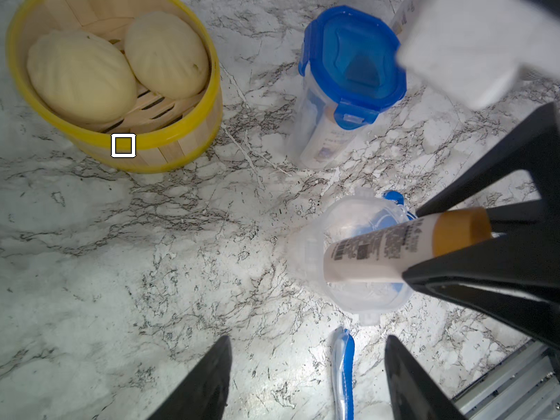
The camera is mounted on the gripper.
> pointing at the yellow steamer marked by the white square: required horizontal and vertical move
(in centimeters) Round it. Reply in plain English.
Before approaching the yellow steamer marked by the white square, the arm must first move 15 cm to the left and 5 cm up.
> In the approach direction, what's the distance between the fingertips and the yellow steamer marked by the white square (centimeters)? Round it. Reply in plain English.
Counting only the direction the gripper points, the yellow steamer marked by the white square is ahead of the jaw tips by 14 cm.
